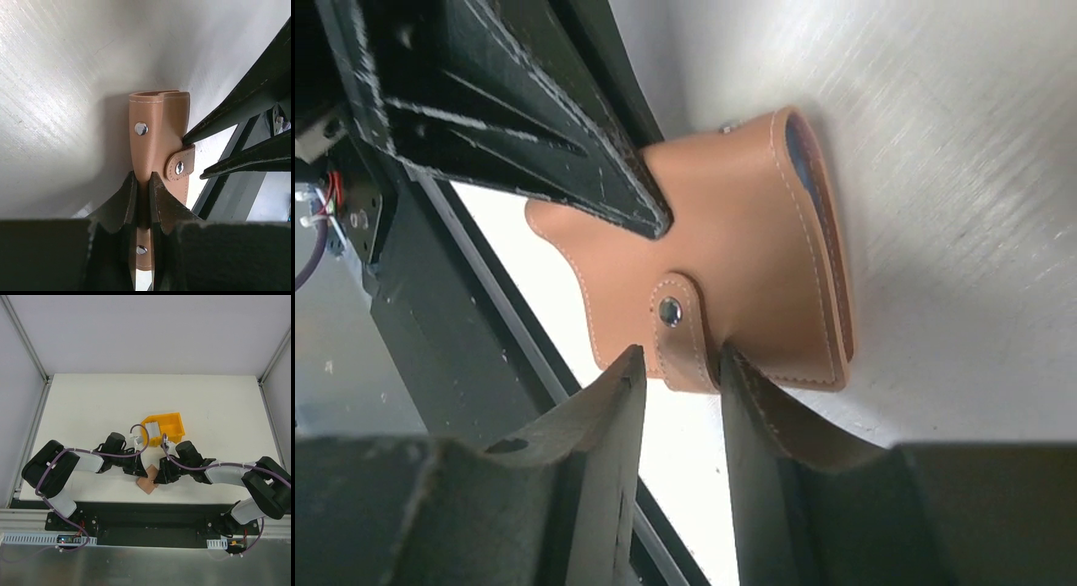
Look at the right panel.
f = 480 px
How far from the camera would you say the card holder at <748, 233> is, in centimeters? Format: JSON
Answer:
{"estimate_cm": 12.4}
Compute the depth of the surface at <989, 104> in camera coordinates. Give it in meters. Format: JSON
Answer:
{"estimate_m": 0.105}
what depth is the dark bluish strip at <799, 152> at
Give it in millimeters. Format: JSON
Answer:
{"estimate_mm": 112}
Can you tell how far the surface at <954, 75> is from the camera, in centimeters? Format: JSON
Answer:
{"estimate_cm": 10.8}
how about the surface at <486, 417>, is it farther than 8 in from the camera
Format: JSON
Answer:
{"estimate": true}
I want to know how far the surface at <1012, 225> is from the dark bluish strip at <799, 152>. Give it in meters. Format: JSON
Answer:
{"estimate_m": 0.050}
